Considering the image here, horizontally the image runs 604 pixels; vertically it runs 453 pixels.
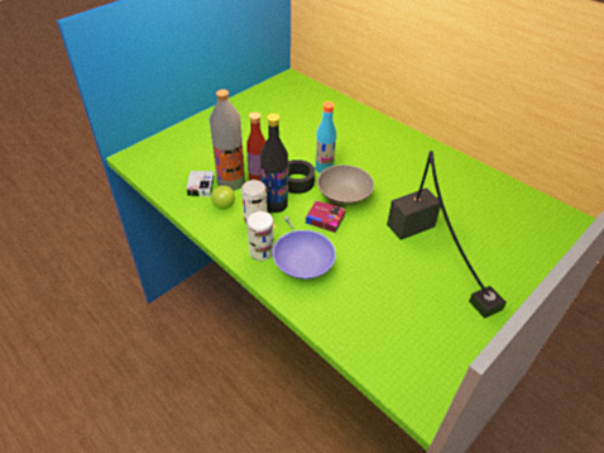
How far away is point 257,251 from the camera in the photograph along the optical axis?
4.221 feet

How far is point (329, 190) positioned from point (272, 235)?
1.014 ft

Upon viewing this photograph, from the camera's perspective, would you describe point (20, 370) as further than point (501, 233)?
Yes

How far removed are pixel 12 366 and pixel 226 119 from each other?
1408 mm

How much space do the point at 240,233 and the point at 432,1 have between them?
0.862 meters

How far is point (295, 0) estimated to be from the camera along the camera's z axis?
5.987 feet

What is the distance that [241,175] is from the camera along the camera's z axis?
4.882 ft

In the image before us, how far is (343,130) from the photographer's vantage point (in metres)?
1.732

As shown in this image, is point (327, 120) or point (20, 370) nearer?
point (327, 120)

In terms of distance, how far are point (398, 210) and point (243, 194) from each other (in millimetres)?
410

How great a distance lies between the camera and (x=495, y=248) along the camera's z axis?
1.370m

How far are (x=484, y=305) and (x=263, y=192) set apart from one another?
60.0 cm

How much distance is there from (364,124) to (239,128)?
0.556 meters

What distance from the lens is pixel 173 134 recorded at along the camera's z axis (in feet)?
5.584

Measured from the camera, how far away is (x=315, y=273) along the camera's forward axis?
128.3cm

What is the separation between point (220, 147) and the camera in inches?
54.72

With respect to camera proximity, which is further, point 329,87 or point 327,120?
point 329,87

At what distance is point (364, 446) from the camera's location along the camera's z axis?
179.4 cm

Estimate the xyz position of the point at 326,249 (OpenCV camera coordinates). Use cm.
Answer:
(6.3, 6.0, 132.2)

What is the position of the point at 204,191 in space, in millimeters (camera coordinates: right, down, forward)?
(-290, -103, 1472)

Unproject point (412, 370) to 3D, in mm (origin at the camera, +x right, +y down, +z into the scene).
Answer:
(237, 308, 1118)
